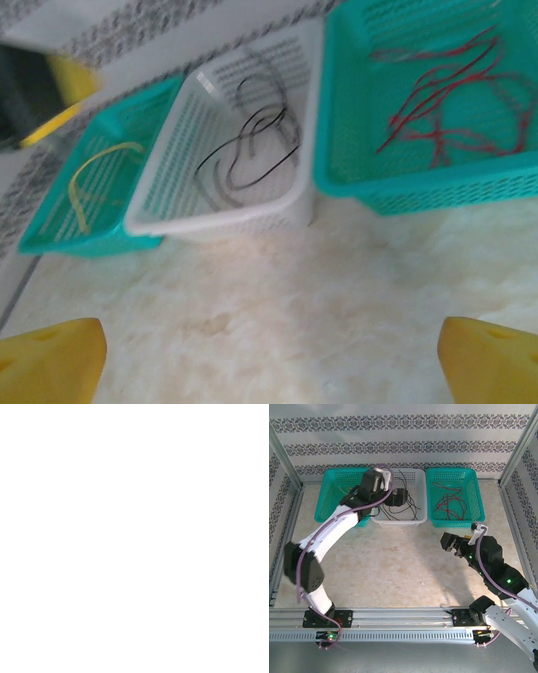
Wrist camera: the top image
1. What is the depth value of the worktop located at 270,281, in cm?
Maybe 41.7 cm.
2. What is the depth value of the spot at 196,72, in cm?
Maybe 61.3 cm.
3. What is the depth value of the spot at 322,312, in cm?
Maybe 36.4 cm.
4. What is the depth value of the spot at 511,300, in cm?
Maybe 28.9 cm.
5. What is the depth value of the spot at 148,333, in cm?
Maybe 46.4 cm.
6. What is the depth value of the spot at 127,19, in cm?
Maybe 61.2 cm.
